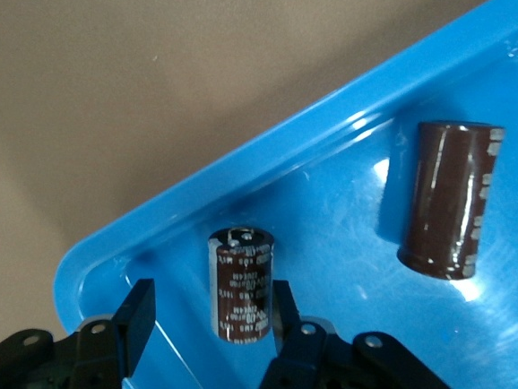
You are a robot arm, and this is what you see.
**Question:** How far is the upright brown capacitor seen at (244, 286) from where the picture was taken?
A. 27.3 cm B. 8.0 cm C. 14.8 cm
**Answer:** C. 14.8 cm

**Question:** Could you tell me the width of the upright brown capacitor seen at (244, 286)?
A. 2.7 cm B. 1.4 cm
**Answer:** A. 2.7 cm

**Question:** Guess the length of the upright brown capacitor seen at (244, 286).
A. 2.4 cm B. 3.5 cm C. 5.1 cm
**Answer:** C. 5.1 cm

